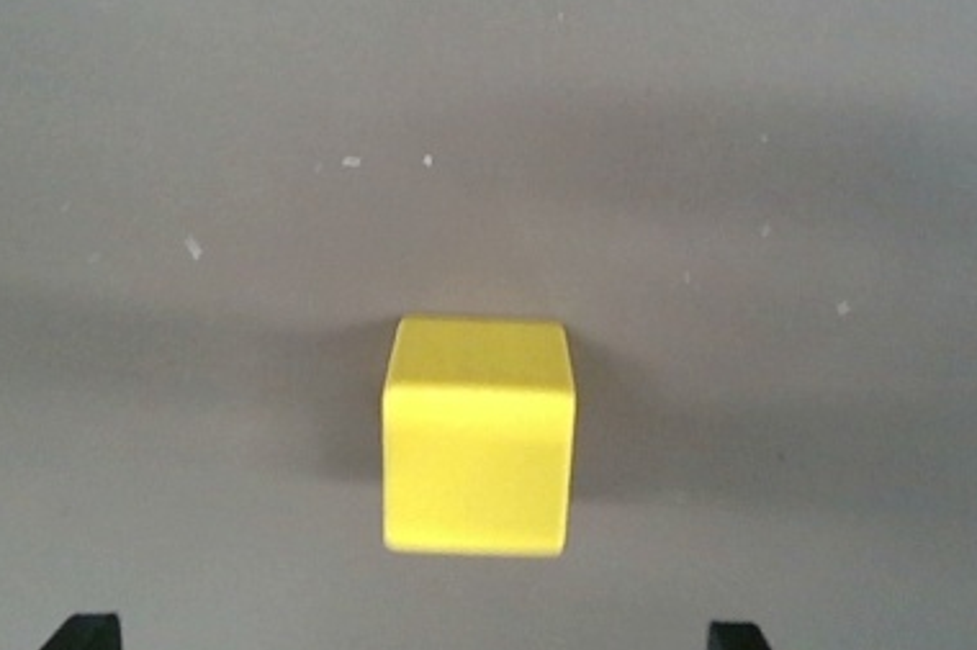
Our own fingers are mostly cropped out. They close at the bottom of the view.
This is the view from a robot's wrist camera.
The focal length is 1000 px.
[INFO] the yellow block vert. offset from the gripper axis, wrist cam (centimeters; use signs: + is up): 2.1
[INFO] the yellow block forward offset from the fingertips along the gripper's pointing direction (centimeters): 10.0
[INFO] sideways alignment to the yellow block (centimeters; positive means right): 0.9
